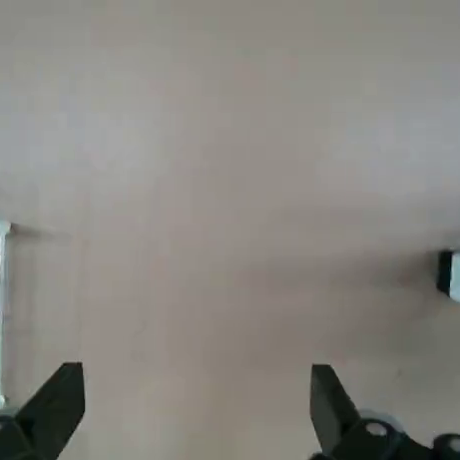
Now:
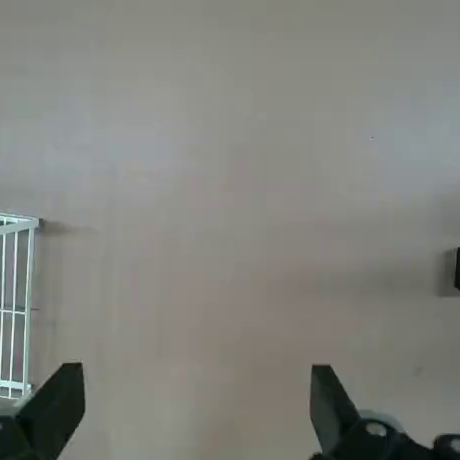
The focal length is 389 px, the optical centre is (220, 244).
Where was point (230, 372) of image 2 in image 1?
[213, 379]
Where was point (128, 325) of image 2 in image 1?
[107, 334]
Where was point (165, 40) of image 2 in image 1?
[142, 35]
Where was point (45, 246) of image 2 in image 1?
[17, 252]
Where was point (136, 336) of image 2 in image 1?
[115, 345]
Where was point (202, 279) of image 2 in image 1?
[183, 285]
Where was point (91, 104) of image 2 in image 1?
[64, 102]
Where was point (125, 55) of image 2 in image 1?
[100, 50]
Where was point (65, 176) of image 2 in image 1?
[37, 178]
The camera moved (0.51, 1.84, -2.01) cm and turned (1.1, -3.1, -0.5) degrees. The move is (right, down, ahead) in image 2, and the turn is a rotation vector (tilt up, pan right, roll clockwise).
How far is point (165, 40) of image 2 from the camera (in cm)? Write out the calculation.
Match in image 1: (142, 35)
Lens distortion: small
Without the rotation = (142, 35) rotated by (-1.1, 3.1, 0.5) degrees = (166, 46)
Disparity in y = 46 - 40 = 6 px, too small to triangulate
Estimated depth ~ 58.5 cm
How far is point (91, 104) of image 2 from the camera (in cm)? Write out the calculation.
Match in image 1: (64, 102)
Lens distortion: small
Without the rotation = (64, 102) rotated by (-1.1, 3.1, 0.5) degrees = (90, 112)
Disparity in y = 112 - 104 = 8 px, too small to triangulate
Estimated depth ~ 60.4 cm
